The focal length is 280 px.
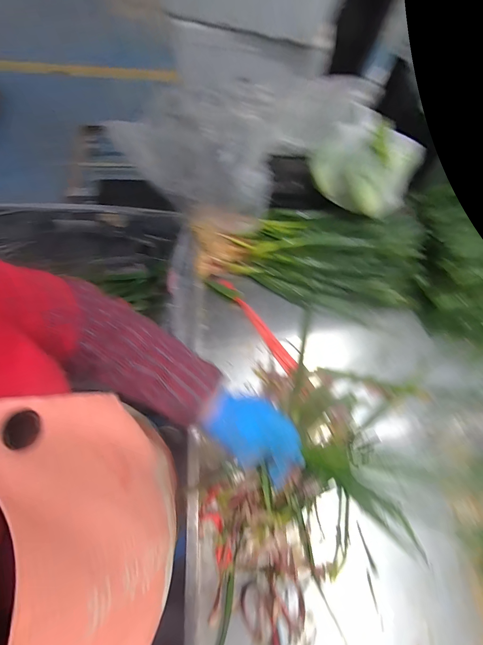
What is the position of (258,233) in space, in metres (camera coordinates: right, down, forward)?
(0.039, -0.209, 0.657)

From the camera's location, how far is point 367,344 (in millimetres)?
614

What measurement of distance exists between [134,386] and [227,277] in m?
0.371

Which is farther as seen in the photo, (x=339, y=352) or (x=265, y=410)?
(x=339, y=352)

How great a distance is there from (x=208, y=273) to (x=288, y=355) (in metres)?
0.259

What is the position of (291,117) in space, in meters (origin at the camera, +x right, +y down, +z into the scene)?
(0.117, -0.480, 0.656)

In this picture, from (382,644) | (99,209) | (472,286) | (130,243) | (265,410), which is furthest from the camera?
(130,243)

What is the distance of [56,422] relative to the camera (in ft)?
0.619

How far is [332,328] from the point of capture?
62.6 centimetres

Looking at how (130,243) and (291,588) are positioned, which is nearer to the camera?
(291,588)

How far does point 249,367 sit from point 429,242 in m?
0.488

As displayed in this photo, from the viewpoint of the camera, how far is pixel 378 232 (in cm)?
65.5

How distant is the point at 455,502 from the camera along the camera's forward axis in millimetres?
530

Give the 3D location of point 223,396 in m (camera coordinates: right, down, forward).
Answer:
(-0.023, 0.096, 0.362)

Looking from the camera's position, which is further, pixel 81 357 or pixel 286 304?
pixel 286 304

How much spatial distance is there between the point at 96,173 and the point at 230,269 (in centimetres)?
179.2

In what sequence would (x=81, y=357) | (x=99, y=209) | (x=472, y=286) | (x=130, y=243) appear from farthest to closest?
1. (x=130, y=243)
2. (x=99, y=209)
3. (x=472, y=286)
4. (x=81, y=357)

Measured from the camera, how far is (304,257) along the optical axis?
645 mm

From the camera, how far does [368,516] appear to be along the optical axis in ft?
1.658

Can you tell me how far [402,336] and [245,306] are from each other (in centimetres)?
35.2

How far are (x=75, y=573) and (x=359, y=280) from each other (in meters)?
0.650

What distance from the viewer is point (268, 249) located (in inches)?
25.06

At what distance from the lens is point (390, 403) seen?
57.2cm
